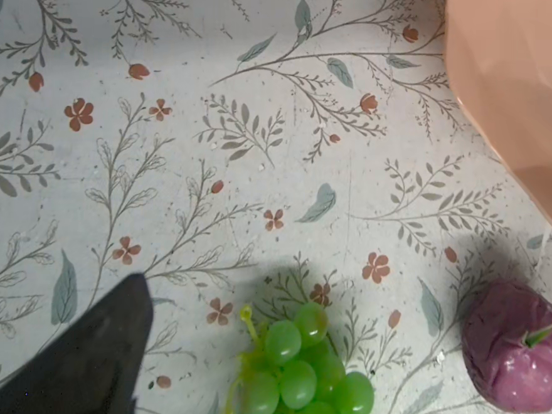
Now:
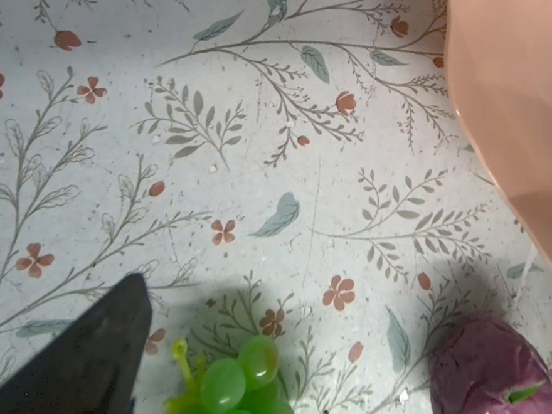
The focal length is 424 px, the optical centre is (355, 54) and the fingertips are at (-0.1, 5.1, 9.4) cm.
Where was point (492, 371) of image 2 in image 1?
[512, 322]
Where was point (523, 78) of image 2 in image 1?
[525, 68]
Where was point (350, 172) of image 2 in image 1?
[377, 163]
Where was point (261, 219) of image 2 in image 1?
[304, 207]
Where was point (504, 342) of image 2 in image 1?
[522, 298]
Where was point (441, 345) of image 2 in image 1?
[470, 310]
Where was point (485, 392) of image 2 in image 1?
[506, 339]
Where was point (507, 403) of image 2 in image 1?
[525, 346]
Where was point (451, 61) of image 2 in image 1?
[450, 57]
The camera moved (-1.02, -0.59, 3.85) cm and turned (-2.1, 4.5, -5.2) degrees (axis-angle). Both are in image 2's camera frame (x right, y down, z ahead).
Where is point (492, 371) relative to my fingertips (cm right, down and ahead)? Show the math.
In image 1: (512, 322)
Lens distortion: small
Corrected for the turn = (512, 322) rotated by (2.1, -4.5, 5.2) degrees = (449, 306)
Parallax in y = 306 - 371 = -65 px
Pixels from centre = 306 - 54 = 252 px
Depth = (focal length * move down - pixels from centre * move ahead) / parallax = (424 * (-0.59) - 252 * 3.85) / (-65) = (-250.16 - 970.2) / (-65) = -1220.36 / (-65) = 18.8 cm
Right of the camera ≈ 6.1 cm
Down from the camera ≈ 13.2 cm
From the fingertips = (right, down, depth) - fingertips = (6.1, 13.2, 18.8) - (-0.1, 5.1, 9.4) = (6.2, 8.1, 9.4) cm
Between the fingers? no
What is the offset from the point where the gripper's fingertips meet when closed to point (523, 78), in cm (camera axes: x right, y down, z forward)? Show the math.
In image 1: (525, 68)
Lens distortion: small
Corrected for the turn = (525, 68) rotated by (2.1, -4.5, 5.2) degrees = (486, 66)
Parallax in x = 486 - 523 = -37 px
Pixels from centre = 486 - 355 = 131 px
Depth = (focal length * move right - pixels from centre * move ahead) / parallax = (424 * (-1.02) - 131 * 3.85) / (-37) = (-432.48 - 504.35) / (-37) = -936.83 / (-37) = 25.3 cm
Right of the camera = (x - centre x) * depth / focal length = (523 - 355) * 25.3 / 424 = 10.0 cm
Down from the camera = (y - centre y) * depth / focal length = (78 - 54) * 25.3 / 424 = 1.4 cm
From the fingertips = (right, down, depth) - fingertips = (10.0, 1.4, 25.3) - (-0.1, 5.1, 9.4) = (10.1, -3.7, 15.9) cm
Between the fingers? no
